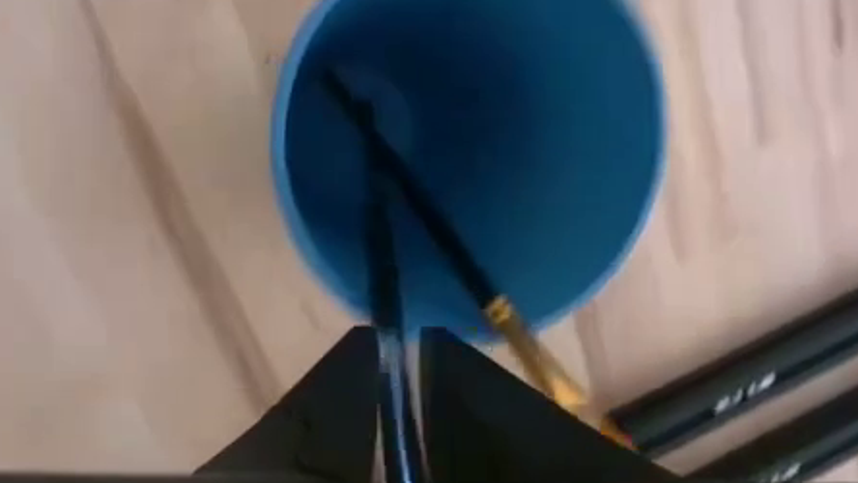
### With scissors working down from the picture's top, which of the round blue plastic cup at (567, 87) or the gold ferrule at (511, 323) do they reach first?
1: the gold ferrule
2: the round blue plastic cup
2

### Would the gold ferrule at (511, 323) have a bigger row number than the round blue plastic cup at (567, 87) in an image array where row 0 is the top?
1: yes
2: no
1

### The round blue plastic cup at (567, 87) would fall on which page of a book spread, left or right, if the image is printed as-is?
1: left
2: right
2

